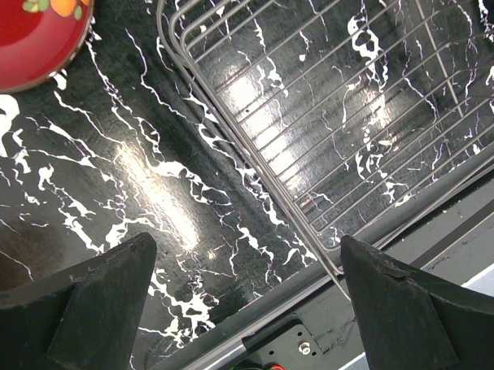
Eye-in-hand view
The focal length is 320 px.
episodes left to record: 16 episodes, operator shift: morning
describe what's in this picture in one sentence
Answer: a gripper's two dark fingers hover over a shiny black surface with white marble-like veins, with a metal wire rack on the right and part of a red dish in the top left corner.
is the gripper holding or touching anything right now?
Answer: nothing is held between the fingers, though the right one overlaps the wire rack in view so i can't tell if it's touching it.
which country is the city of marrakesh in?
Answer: morocco
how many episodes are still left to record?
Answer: there are 16 episodes left to record.
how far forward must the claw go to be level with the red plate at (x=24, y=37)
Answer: 5.8 inches or so.
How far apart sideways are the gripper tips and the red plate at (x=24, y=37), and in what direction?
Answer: Should be 6.4 inches left.
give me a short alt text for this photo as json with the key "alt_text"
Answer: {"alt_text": "gripper fingers above a black marble-patterned surface with a wire rack and part of a red dish"}
